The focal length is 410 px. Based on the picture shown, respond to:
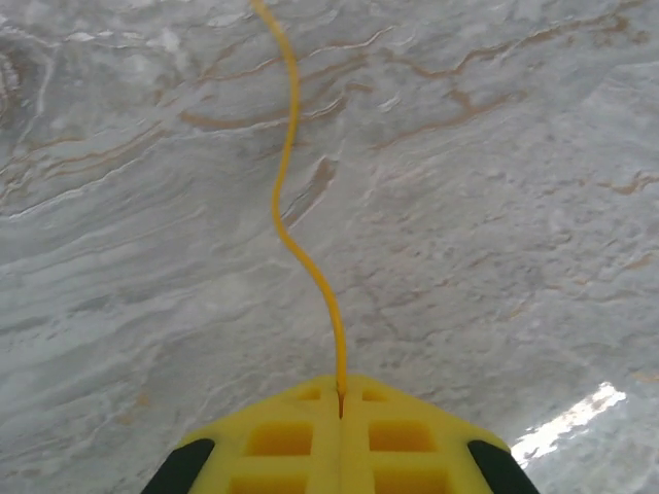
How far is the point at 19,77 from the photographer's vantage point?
13.6 cm

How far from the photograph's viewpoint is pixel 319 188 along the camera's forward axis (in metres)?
0.120

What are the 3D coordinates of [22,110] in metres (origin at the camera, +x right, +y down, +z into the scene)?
(-0.105, -0.046, 0.134)

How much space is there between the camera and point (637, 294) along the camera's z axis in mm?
106

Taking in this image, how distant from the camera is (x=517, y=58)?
0.120 meters

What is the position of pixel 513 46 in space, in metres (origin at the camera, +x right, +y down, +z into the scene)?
(0.054, -0.060, 0.120)

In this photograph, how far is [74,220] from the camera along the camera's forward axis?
0.126 metres

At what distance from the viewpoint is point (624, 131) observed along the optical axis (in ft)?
0.371

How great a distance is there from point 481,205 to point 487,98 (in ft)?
0.107

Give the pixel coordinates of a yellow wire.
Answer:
[276,204]

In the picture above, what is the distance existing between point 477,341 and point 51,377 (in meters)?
0.124

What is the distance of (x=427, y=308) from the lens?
0.111m

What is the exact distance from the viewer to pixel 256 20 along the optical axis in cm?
13.0

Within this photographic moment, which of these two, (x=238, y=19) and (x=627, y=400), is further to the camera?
(x=238, y=19)

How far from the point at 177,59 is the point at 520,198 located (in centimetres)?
11.6

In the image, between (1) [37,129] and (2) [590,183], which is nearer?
(2) [590,183]

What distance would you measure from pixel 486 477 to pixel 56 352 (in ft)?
0.405
